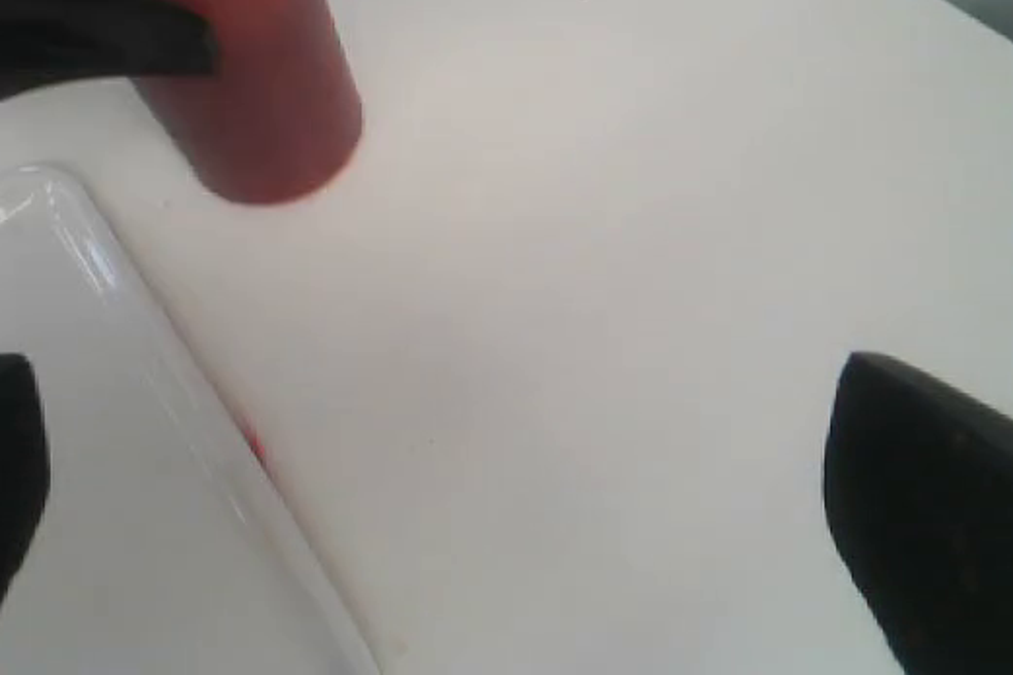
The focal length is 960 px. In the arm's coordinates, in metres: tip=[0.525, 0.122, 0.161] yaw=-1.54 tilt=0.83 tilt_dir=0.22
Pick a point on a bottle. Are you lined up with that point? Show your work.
Bottle: pixel (236, 12)
Where the gripper would land if lowered vertically: (537, 588)
Error right in the picture ≈ -0.068 m
Error up in the picture ≈ 0.138 m
Picture right, in the arm's axes = (cos(yaw), sin(yaw)) = (cos(-1.54), sin(-1.54)) = (0.031, -1.000)
Picture up, in the arm's axes = (-sin(yaw), cos(yaw)) = (1.000, 0.031)
Move = error right * picture right + error up * picture up = -0.068 * (0.031, -1.000) + 0.138 * (1.000, 0.031) = (0.136, 0.072) m
Target = tip + move = (0.525, 0.122) + (0.136, 0.072) = (0.661, 0.194) m
Distance to move = sqrt(0.136^2 + 0.072^2) = 0.154 m
Lined up (within 0.02 m)? 0.154 >= 0.02, so no
